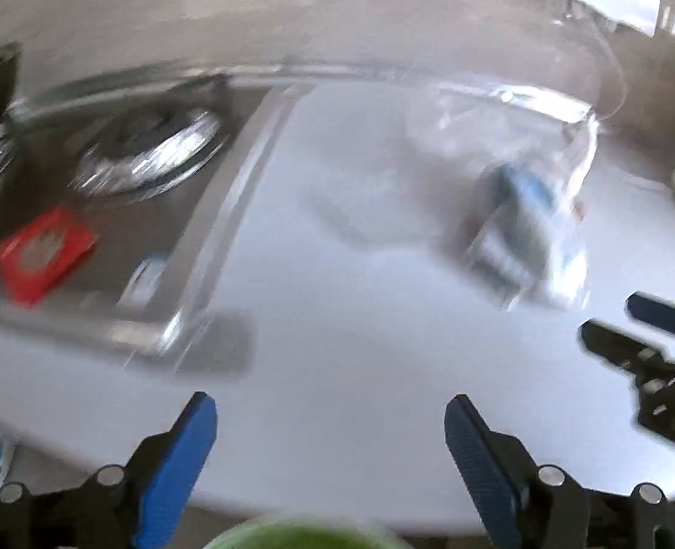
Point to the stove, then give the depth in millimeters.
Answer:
(148,150), 336 millimeters

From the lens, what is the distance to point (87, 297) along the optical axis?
0.814 ft

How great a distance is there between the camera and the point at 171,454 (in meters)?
0.075

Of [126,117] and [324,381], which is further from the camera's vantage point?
[126,117]

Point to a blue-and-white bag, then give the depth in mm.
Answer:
(532, 236), 261 mm

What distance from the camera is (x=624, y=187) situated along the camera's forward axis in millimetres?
407

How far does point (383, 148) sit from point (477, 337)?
0.241m

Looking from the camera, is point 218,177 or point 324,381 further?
point 218,177

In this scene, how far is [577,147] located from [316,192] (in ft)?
0.930

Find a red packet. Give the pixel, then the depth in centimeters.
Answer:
[45,254], 27.2 centimeters

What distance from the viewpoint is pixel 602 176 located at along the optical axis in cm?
41.6

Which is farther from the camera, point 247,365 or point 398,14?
point 398,14

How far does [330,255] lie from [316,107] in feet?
0.871

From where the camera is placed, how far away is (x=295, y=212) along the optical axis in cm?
32.3

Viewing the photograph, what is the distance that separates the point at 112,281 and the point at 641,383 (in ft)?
1.126

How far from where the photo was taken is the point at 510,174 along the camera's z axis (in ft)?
0.910

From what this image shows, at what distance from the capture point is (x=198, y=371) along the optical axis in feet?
0.740

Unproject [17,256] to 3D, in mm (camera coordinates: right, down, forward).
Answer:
(-311, -26, 268)

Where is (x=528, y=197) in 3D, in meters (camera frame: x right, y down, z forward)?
(0.150, -0.063, 0.266)

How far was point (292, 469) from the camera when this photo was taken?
7.47 inches
